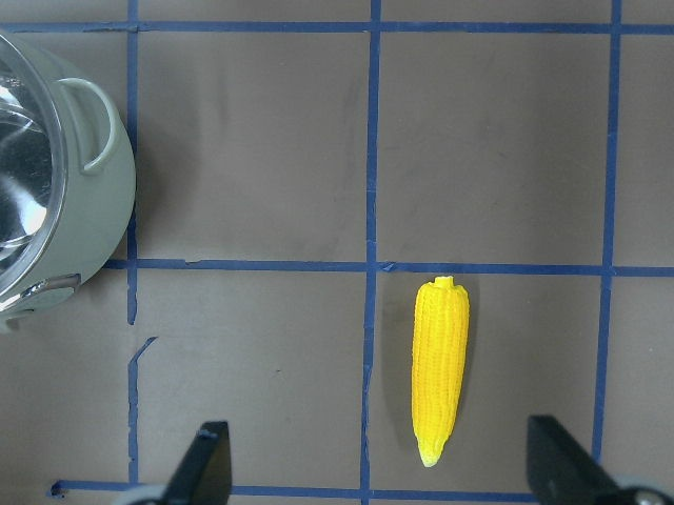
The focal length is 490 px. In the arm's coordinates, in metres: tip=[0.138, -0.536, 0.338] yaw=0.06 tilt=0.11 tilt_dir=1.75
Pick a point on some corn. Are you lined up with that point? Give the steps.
Corn: at (440, 309)
Going straight down, the gripper lands at: (359, 312)
Gap right in the picture ≈ 0.075 m
Gap up in the picture ≈ 0.007 m
Picture right, in the arm's axes = (cos(yaw), sin(yaw)) = (cos(0.06), sin(0.06)) = (0.998, 0.060)
Picture up, in the arm's axes = (-sin(yaw), cos(yaw)) = (-0.060, 0.998)
Move = gap right · picture right + gap up · picture up = 0.075 · (0.998, 0.060) + 0.007 · (-0.060, 0.998) = (0.074, 0.011) m
Goal = tip + move = (0.138, -0.536) + (0.074, 0.011) = (0.212, -0.525) m
Distance to move = √(0.074² + 0.011²) = 0.075 m
Lined up (within 0.02 m)? 0.075 ≥ 0.02, so no
